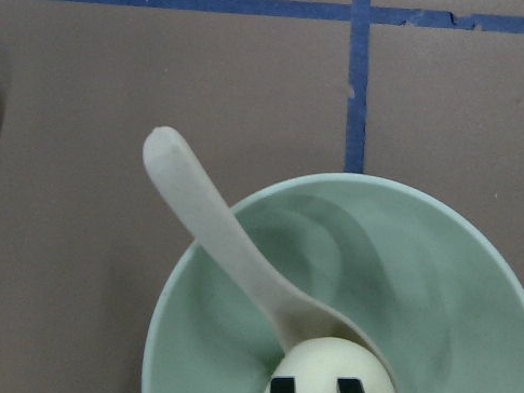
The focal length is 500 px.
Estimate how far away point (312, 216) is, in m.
0.202
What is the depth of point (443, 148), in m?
0.243
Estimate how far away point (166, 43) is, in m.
0.258
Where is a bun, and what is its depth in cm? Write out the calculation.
Position in the image: (328, 362)
Opposite edges: (277, 368), (383, 368)
Apparent span = 383 - 277 = 106 px
True span: about 3.7 cm
Distance from the camera = focal length * true span / apparent span = 500 * 3.7 / 106 = 17.5 cm
